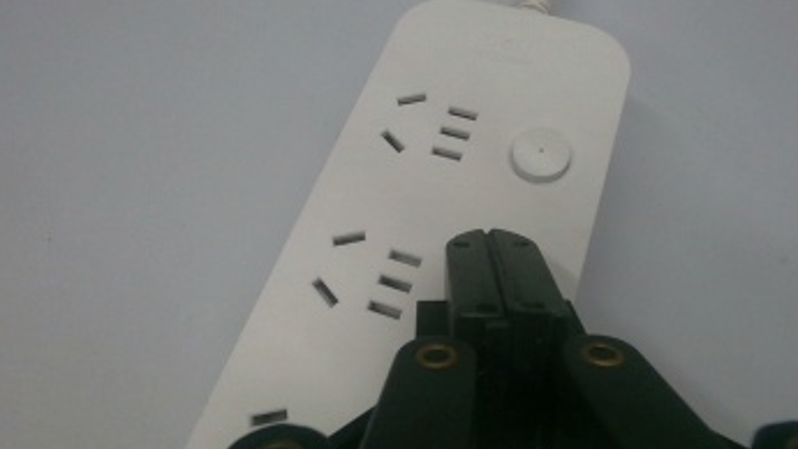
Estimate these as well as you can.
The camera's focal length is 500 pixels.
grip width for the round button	1.4 centimeters
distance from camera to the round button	12.1 centimeters
